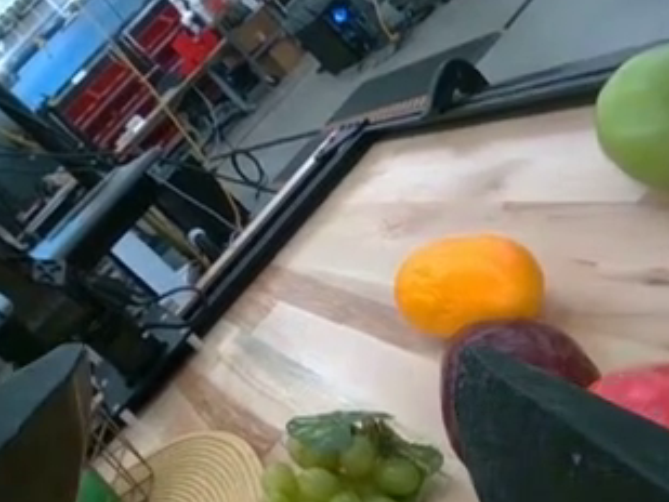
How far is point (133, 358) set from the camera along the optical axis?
741 millimetres

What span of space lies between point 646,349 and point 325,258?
1.239 feet

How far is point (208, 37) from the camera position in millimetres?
4970

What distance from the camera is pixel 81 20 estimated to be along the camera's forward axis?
4.613 metres

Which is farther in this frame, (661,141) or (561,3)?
(561,3)

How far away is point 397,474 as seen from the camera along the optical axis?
35.3 centimetres

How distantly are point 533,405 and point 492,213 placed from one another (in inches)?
17.57

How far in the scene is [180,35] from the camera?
489.1 cm

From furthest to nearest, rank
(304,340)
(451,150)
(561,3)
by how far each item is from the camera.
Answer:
(561,3), (451,150), (304,340)

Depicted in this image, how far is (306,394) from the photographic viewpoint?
516 millimetres

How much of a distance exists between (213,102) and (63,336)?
4.642 m

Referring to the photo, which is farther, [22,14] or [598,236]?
[22,14]

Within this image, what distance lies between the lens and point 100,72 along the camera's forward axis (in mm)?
4697

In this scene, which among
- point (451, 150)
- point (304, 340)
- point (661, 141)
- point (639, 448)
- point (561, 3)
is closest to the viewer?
point (639, 448)

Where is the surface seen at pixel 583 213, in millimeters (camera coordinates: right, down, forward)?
(144, -22, 448)

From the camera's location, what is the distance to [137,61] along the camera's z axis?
15.730 ft

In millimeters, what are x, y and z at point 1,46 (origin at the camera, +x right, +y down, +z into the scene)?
(-2224, -1377, 4405)

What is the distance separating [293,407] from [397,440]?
0.548 feet

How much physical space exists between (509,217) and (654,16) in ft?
8.710

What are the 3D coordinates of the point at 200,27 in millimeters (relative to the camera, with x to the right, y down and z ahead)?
(-963, -1598, 4936)

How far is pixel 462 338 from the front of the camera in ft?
1.103

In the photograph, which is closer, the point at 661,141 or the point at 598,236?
the point at 661,141

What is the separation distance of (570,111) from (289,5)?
15.527 ft
